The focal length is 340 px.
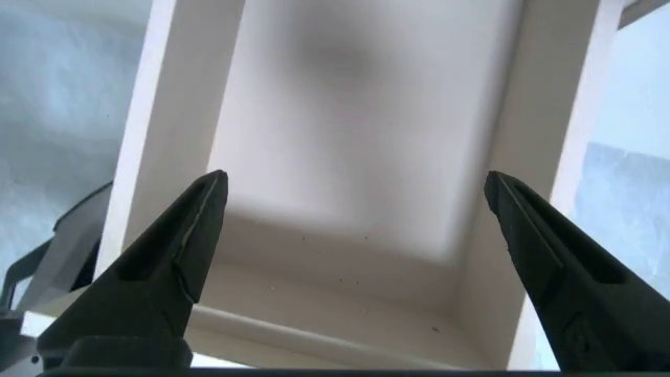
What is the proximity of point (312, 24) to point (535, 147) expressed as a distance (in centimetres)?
28.2

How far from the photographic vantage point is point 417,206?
1.355 feet

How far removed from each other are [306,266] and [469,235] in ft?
0.652

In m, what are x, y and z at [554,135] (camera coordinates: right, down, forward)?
(0.182, -0.041, 0.279)

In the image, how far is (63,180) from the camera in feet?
2.561

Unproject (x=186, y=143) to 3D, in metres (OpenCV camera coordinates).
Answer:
(-0.154, -0.044, 0.362)

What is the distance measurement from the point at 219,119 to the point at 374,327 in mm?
295

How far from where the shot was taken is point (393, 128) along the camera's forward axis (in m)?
0.412

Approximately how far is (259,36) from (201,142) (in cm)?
14.6

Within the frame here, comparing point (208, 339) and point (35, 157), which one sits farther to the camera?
point (35, 157)

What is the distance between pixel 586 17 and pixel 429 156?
0.629 feet

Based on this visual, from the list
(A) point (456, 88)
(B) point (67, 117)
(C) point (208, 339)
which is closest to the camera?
(C) point (208, 339)

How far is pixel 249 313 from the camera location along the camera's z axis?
28.8 cm

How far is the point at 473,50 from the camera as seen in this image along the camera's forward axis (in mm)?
402

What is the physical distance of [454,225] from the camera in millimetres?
409

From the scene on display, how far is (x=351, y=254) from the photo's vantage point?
1.378 feet

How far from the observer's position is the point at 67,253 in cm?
57.1

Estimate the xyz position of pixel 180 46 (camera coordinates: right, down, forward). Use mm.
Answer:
(-137, -126, 308)

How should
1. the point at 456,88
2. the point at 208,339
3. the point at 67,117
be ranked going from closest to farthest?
the point at 208,339
the point at 456,88
the point at 67,117

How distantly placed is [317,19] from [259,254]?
29.5cm

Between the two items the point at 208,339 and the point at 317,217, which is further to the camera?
the point at 317,217

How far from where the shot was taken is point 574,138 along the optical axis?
10.36 inches

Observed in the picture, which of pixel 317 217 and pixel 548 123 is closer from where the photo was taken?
pixel 548 123
